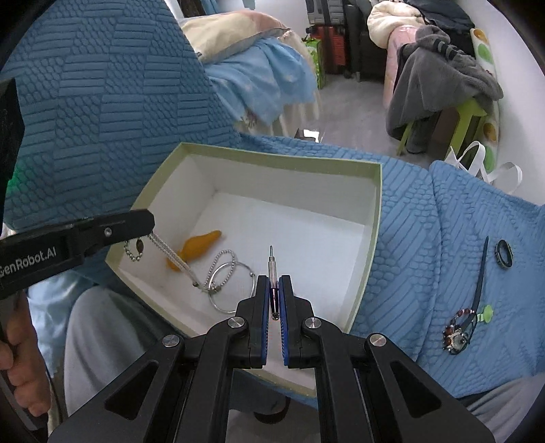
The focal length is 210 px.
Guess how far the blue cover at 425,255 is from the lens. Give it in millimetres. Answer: Roughly 205 millimeters.
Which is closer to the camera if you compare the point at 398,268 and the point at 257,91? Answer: The point at 398,268 is closer.
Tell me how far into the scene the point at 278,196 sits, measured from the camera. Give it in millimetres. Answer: The point at 278,196 sits about 263 millimeters away.
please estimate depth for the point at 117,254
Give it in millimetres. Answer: Somewhere near 191 millimeters.
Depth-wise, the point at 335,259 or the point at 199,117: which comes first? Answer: The point at 335,259 is the nearer one.
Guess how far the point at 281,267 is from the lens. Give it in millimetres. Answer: Close to 245 millimeters.
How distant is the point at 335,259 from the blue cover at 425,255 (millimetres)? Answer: I'd say 119 millimeters.
